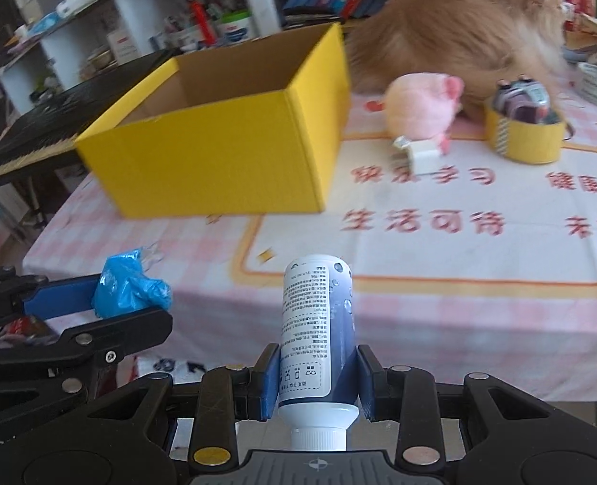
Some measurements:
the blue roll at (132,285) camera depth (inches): 6
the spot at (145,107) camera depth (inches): 15
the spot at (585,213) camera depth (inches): 9
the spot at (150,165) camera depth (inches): 12
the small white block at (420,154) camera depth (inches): 12
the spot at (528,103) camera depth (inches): 11
